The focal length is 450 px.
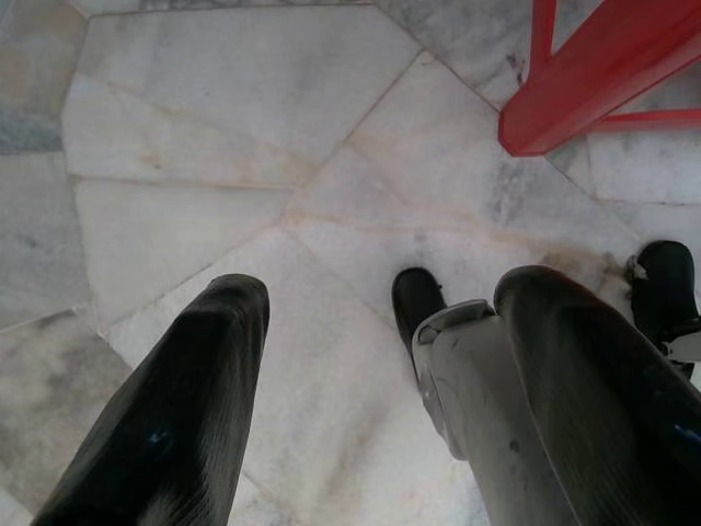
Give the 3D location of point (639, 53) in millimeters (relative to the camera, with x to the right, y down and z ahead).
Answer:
(208, -152, 320)

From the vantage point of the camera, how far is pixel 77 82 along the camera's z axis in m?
0.649

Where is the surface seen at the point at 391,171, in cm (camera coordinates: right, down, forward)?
(5.4, -12.7, 62.2)

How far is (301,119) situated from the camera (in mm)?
625

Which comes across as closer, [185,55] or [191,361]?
[191,361]

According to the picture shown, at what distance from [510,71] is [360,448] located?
56.6 centimetres

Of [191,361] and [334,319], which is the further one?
[334,319]

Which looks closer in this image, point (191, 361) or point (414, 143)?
point (191, 361)

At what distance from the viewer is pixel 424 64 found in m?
0.611

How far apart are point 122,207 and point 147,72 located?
0.650 feet

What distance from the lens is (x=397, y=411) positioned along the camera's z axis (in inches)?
24.76

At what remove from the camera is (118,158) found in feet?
2.127

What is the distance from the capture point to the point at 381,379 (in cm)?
63.0

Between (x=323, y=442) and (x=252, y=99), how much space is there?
0.501 metres

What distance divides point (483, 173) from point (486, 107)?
0.090 meters

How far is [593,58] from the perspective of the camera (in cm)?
37.2

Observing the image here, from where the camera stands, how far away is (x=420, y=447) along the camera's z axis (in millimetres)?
628

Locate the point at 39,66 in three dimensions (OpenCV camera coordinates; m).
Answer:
(-0.461, -0.289, 0.653)

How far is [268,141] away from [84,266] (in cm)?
33.4

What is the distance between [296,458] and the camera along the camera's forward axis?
648mm

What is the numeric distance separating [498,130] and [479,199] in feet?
0.321
